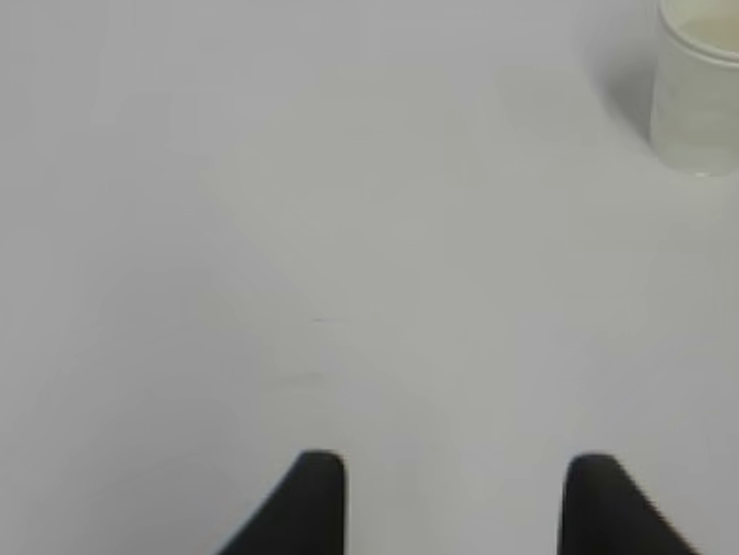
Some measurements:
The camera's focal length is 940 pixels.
the paper cup range from camera: 40.8 cm.
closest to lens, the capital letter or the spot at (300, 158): Not in frame.
